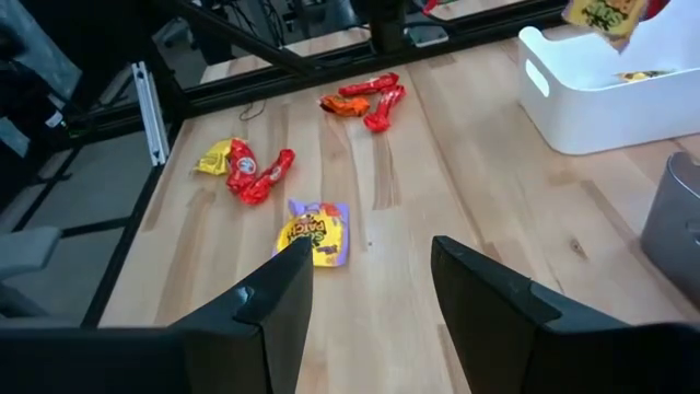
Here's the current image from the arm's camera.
- nearest fingertip candidate the red candy wrapper at pixel (387, 80) vs the red KitKat packet at pixel (256, 193): the red KitKat packet
- Euclidean distance to the yellow candy packet at pixel (212, 164) from fingertips: 40.6 cm
